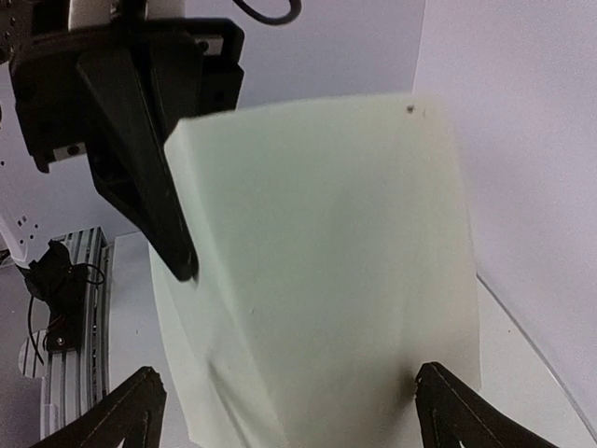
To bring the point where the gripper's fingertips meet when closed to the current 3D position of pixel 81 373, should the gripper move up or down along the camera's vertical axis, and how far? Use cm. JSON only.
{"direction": "down", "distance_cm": 18.4}

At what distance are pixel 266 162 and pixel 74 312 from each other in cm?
57.9

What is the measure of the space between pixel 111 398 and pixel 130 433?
1.3 cm

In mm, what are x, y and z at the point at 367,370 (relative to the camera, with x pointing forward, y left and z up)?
(89, -23, -44)

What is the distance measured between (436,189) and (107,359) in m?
0.532

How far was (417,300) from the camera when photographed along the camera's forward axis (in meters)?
0.100

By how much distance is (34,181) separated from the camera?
509 mm

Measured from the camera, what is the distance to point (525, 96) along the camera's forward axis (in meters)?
0.410

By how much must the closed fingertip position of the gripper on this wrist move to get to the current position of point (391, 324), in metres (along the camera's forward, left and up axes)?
(0.001, -0.032, 0.021)

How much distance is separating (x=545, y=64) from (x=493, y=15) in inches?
5.41

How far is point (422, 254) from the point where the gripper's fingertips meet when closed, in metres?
0.062

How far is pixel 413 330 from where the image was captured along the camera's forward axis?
0.324 ft

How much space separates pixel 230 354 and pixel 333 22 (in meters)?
0.613

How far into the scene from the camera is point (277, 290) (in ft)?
0.260

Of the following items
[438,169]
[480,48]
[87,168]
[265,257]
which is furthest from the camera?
[87,168]

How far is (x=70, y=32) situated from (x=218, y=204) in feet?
0.318

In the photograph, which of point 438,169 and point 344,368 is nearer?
point 344,368

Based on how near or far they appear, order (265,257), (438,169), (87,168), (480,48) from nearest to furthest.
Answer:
(265,257) → (438,169) → (480,48) → (87,168)

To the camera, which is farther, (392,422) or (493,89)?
(493,89)

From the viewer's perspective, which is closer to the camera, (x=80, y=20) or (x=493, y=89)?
(x=80, y=20)

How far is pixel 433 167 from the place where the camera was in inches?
4.21

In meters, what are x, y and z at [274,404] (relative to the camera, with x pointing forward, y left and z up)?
(0.076, 0.005, -0.048)

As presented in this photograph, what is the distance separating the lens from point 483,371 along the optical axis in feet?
1.398

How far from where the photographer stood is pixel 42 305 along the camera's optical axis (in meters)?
0.479

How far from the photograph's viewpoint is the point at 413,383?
0.318 ft

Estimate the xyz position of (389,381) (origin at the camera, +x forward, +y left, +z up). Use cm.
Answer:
(9.2, -3.2, -5.1)

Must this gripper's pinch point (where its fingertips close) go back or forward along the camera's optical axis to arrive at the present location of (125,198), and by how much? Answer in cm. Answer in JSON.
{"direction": "forward", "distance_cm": 1.8}
